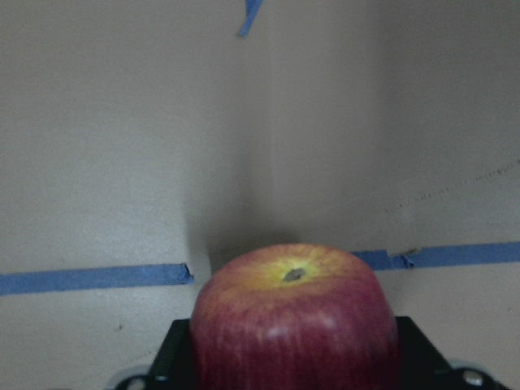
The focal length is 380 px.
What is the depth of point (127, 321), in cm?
16.9
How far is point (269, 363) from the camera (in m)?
0.11
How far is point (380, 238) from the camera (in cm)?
16.9
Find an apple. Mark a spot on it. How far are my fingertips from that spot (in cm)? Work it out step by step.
Where the fingertips would meet: at (290, 333), depth ≈ 16.0 cm
Apple: at (291, 316), depth ≈ 11.6 cm
Forward = object depth - fingertip depth = 11.6 - 16.0 = -4.4 cm
Right of the fingertips ≈ -0.3 cm
Down from the fingertips ≈ -2.2 cm
Straight-line distance = sqrt(forward^2 + right^2 + down^2) = sqrt((-4.4)^2 + (-0.3)^2 + (-2.2)^2) = 4.9 cm
